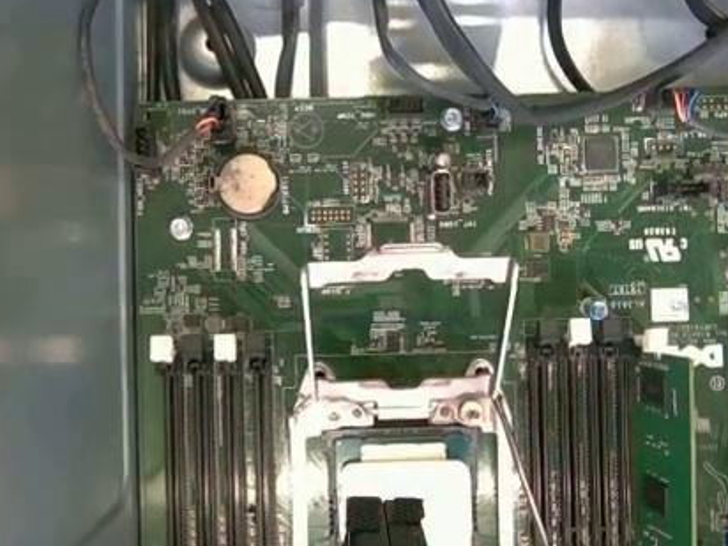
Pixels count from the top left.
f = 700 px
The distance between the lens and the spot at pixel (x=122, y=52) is 23.4 centimeters.
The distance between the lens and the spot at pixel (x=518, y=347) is 24.3 centimeters.
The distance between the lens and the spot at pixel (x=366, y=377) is 24.2 centimeters.
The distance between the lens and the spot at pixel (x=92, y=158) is 20.8 centimeters.
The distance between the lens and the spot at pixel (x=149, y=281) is 24.0 centimeters.
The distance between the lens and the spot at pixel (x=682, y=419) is 21.3 centimeters.
